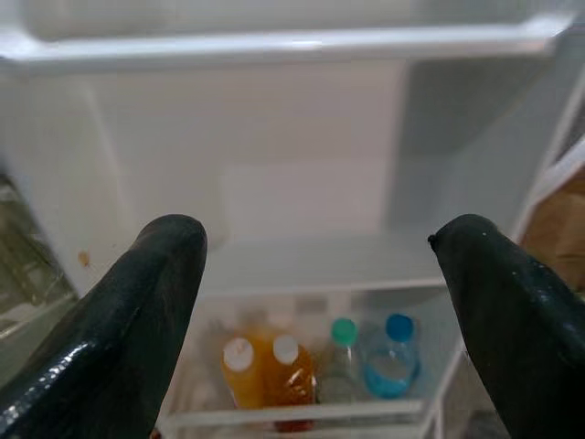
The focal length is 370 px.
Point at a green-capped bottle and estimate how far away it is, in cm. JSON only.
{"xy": [343, 341], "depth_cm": 42.9}
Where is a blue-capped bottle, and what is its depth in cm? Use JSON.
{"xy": [393, 355], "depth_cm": 42.4}
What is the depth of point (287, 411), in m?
0.452
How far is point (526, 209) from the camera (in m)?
0.277
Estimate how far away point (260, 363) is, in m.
0.464
